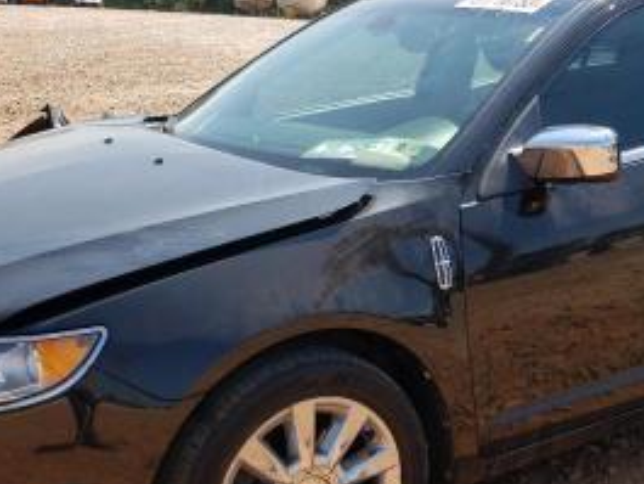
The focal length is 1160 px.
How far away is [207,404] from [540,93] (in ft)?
4.33

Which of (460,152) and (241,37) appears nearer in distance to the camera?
(460,152)

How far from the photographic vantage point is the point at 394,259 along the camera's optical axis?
9.58 ft

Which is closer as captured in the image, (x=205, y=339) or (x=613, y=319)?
(x=205, y=339)

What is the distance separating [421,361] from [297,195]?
0.53 meters

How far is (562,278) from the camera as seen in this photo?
3.15 meters

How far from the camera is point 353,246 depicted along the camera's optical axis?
9.42 ft

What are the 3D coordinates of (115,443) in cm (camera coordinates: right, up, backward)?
(-45, -44, -256)

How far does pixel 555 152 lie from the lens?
2973 mm

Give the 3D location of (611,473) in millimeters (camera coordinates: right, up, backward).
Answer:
(960, -767, -3776)

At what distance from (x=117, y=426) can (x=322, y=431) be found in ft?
1.74

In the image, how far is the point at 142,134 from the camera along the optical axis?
3.82 meters

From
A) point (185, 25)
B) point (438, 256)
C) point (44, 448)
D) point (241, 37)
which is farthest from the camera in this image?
point (185, 25)

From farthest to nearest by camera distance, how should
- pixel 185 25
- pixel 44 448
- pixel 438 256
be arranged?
pixel 185 25
pixel 438 256
pixel 44 448

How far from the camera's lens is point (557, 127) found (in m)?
3.13

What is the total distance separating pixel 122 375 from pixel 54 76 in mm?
14505

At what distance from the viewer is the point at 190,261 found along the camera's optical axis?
269 centimetres

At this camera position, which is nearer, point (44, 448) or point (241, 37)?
point (44, 448)

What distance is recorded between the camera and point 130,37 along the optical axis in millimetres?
28400

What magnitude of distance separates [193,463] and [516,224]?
3.54 feet

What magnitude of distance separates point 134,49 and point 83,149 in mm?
20116

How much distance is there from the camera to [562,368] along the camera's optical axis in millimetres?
3216

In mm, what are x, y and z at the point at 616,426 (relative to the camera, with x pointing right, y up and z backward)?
(881, -553, -3409)
